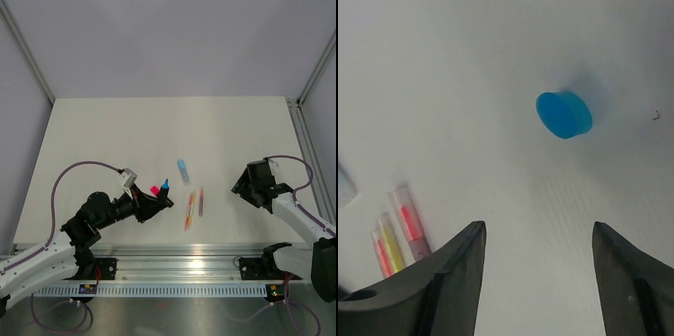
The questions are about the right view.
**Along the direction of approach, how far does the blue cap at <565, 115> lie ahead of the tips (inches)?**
2

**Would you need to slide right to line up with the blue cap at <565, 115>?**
Yes

